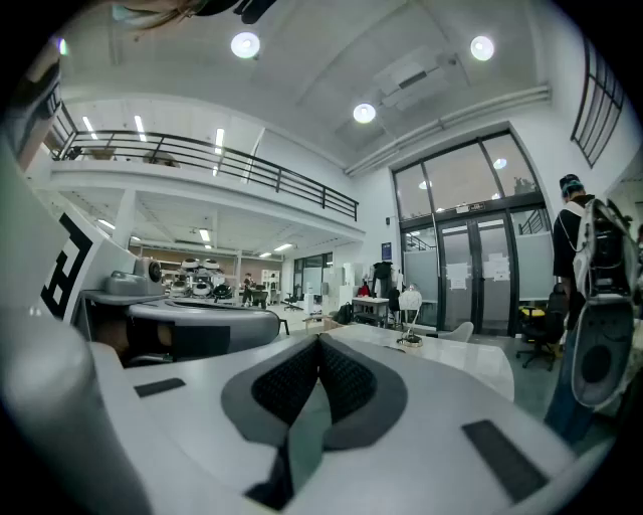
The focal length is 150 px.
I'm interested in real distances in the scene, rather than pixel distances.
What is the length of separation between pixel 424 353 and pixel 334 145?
527.8 cm

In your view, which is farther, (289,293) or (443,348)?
(289,293)

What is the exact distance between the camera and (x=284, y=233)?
4.212 metres

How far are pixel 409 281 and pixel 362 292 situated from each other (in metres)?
1.211

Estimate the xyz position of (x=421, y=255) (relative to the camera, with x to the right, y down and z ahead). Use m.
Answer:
(2.379, -0.124, 3.218)

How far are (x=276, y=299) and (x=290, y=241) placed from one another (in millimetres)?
2464

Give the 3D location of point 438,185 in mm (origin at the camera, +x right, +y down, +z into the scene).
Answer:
(2842, -1836, 2909)

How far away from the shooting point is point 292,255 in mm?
5970

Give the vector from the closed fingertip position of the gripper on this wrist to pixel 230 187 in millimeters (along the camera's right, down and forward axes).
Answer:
(-1487, -1264, 2022)

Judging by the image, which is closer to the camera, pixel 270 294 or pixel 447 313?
pixel 447 313

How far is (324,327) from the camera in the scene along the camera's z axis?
316.5 cm

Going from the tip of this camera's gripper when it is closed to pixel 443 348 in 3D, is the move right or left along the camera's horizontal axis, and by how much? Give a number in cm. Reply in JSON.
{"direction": "right", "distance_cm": 72.3}

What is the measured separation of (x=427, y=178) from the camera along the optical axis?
10.237 feet

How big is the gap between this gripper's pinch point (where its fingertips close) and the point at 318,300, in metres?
5.731

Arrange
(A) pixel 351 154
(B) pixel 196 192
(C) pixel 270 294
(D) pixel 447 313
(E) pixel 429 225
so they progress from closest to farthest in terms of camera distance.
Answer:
(B) pixel 196 192, (D) pixel 447 313, (E) pixel 429 225, (A) pixel 351 154, (C) pixel 270 294

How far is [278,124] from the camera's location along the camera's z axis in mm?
3003

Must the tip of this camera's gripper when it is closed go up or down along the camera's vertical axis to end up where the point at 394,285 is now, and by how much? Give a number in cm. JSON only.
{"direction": "down", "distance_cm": 48.0}

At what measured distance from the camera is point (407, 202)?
3.580 metres

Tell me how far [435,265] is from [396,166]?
2921 mm

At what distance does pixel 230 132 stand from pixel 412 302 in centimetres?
548.2

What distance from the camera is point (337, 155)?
13.308 ft

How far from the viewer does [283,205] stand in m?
2.815

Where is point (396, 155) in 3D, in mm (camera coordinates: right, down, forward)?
(2072, -2927, 3437)

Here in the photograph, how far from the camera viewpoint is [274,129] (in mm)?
3004

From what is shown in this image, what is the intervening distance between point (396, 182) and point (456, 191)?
5.645ft

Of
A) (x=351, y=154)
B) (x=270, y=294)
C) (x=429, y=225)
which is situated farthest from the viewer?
(x=270, y=294)
